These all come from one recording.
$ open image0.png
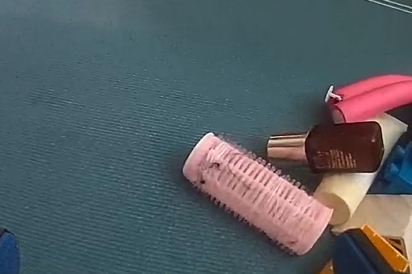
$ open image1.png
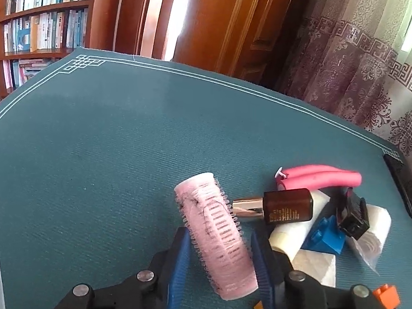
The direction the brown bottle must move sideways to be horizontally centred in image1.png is left.
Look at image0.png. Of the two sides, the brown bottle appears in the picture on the right.
